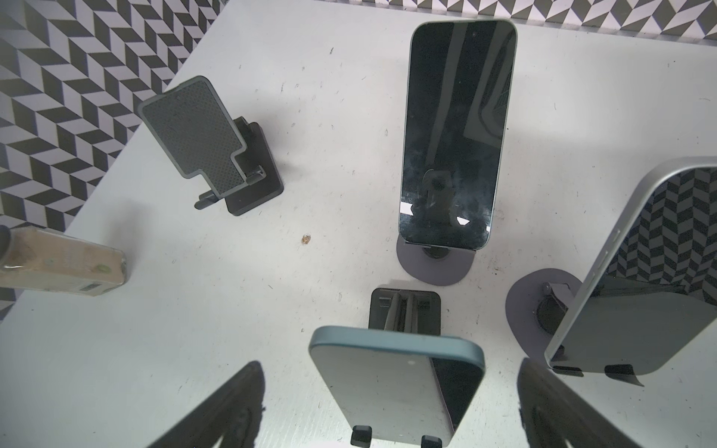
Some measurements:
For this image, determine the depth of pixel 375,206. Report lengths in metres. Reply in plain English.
0.291 m from the camera.
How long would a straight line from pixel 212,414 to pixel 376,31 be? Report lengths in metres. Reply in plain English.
0.474 m
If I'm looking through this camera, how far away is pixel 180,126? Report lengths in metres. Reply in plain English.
0.232 m or so.
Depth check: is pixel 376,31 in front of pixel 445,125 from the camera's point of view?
no
